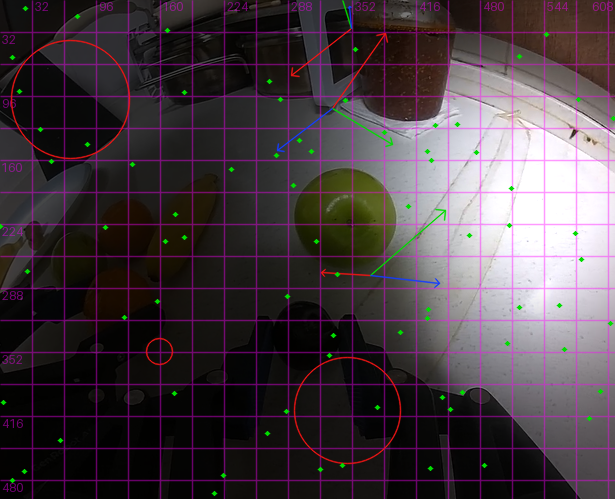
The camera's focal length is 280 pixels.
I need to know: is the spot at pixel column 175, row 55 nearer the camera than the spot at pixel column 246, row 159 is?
no
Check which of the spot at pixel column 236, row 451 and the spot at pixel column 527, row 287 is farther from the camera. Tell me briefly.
the spot at pixel column 527, row 287
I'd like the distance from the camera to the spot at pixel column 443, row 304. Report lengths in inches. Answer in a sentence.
It's about 5.2 inches away.
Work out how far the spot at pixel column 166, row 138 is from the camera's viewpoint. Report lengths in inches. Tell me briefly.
Around 12.3 inches.
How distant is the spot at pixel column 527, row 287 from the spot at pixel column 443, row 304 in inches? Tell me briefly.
Around 2.3 inches, point to point.
